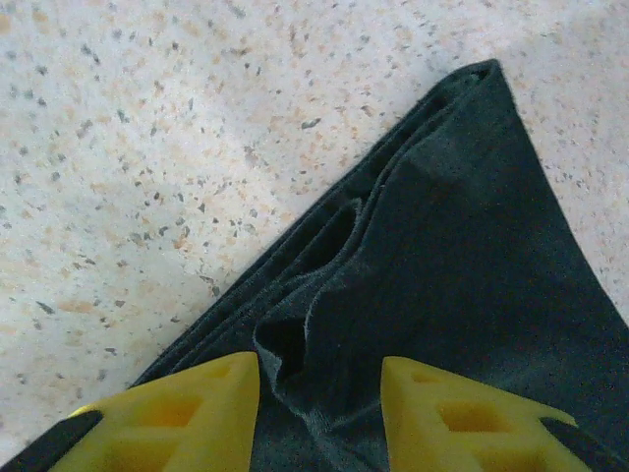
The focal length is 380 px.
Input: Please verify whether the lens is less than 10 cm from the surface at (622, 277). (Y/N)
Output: N
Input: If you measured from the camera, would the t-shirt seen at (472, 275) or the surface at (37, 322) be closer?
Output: the surface at (37, 322)
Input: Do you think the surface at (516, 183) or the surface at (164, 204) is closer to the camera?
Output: the surface at (164, 204)
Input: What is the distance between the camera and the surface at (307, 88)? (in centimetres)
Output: ~13.4 cm
